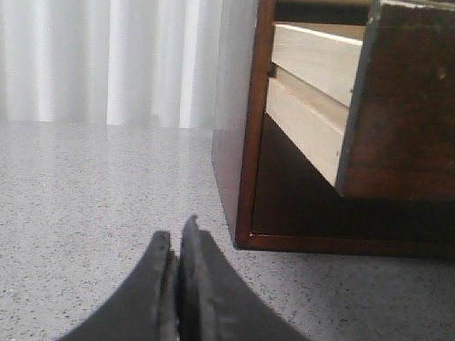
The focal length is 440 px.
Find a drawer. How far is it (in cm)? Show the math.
Pixel: (369, 98)
Opposite edges: (366, 24), (366, 197)
Apparent size = 197 − 24 = 173 px
Physical size ≈ 6.8 cm
Distance from the camera = focal length × physical size ÷ apparent size = 440 × 6.8 ÷ 173 = 17.3 cm
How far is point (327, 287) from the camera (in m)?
0.311
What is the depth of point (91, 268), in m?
0.319
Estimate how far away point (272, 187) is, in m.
0.341
